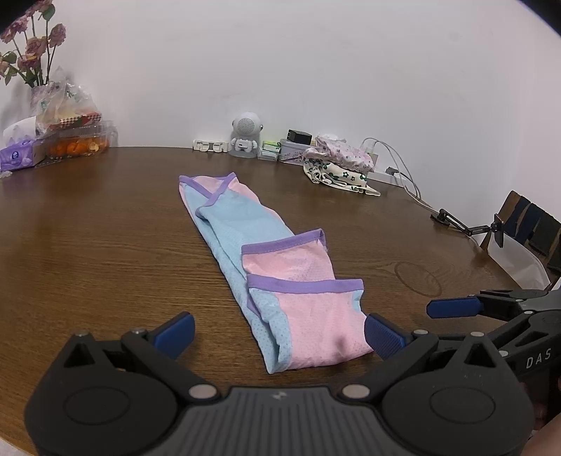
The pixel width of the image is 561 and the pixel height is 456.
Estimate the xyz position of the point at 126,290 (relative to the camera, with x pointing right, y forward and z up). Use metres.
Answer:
(-0.147, 0.217, -0.037)

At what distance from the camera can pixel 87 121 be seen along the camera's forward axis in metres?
0.50

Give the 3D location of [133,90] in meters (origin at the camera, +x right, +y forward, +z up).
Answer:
(-0.443, 0.587, 0.488)

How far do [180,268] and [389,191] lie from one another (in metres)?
0.66

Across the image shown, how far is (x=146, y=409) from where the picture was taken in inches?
1.81

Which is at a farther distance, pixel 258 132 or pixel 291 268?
pixel 258 132

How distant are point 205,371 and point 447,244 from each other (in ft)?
1.70

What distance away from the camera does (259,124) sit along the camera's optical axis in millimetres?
675

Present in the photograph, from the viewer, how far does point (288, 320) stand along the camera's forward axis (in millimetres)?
192

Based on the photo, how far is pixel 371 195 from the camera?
63.1cm

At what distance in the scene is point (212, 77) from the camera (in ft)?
2.03

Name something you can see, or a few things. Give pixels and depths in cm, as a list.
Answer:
- wooden table (105, 253): 25.3 cm
- garment (277, 277): 23.4 cm

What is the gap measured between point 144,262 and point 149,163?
0.40m

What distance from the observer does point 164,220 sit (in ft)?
1.10

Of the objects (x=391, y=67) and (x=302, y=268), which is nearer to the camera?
(x=302, y=268)

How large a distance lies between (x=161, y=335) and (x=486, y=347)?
5.36 inches

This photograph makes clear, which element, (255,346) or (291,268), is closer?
(255,346)

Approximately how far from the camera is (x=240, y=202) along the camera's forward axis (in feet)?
1.33
